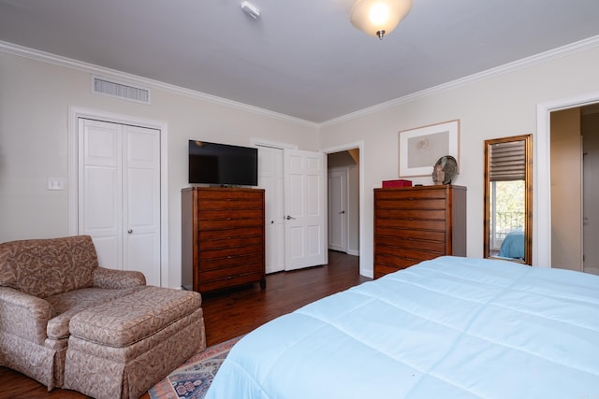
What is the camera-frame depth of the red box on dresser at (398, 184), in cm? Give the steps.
Opposite edges: (381, 184), (412, 182)
Actual size across the line of sight ≈ 36.8 cm
Size in pixels = √((412 − 381)² + (184 − 182)²) = 31 px
Focal length ≈ 280 px
Depth = focal length × actual size ÷ size in pixels = 280 × 36.8 ÷ 31 = 332.4 cm
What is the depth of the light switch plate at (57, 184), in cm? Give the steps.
Opposite edges: (47, 183), (65, 183)
Actual size across the line of sight ≈ 17.3 cm
Size in pixels = 65 − 47 = 18 px
Depth = focal length × actual size ÷ size in pixels = 280 × 17.3 ÷ 18 = 269.1 cm
